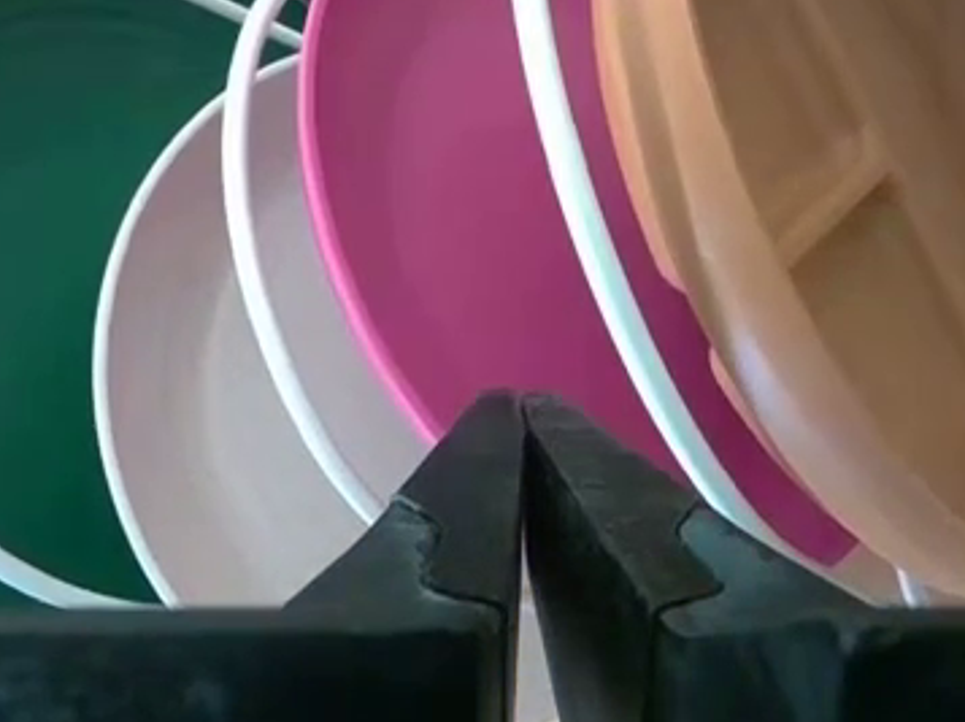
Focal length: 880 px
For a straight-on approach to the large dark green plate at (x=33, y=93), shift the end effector 0.119 m left and 0.021 m up.
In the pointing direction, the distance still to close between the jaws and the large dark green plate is 0.139 m.
